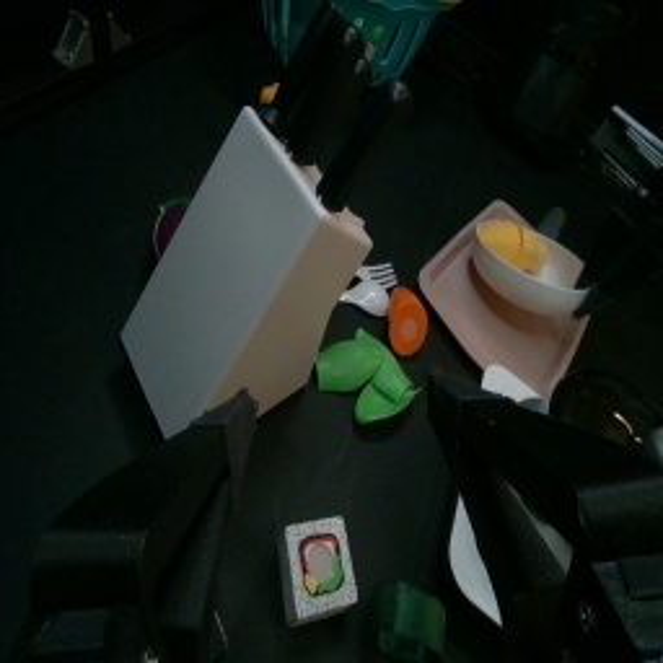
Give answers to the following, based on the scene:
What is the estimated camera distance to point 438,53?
29.32 inches

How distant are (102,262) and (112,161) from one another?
0.108 meters

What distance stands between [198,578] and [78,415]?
0.274m

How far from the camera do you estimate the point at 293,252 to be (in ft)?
0.755

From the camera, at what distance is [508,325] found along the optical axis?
0.477 meters

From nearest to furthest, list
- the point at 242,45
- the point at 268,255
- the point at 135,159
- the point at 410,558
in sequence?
the point at 268,255, the point at 410,558, the point at 135,159, the point at 242,45

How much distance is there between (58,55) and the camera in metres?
0.449

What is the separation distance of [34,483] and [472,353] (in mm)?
388

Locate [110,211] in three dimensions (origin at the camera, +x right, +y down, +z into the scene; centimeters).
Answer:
(-21.8, -9.1, 39.4)

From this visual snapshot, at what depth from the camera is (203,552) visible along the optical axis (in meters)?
0.082

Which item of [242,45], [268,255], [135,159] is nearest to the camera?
[268,255]

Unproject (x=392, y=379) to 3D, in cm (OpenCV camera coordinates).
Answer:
(5.4, 3.1, 37.0)

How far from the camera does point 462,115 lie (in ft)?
2.273

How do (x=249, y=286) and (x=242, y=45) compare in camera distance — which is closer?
(x=249, y=286)

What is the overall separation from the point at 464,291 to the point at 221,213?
321mm

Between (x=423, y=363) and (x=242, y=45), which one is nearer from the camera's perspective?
(x=423, y=363)

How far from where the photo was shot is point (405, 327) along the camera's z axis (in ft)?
1.336

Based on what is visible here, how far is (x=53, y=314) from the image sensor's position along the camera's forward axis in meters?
0.328

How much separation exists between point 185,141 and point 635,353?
1.981 feet

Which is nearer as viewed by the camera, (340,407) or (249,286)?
(249,286)

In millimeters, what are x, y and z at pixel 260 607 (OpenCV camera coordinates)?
(-49, 139, 274)

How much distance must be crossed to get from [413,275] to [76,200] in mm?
353

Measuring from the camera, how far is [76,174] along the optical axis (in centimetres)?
40.1
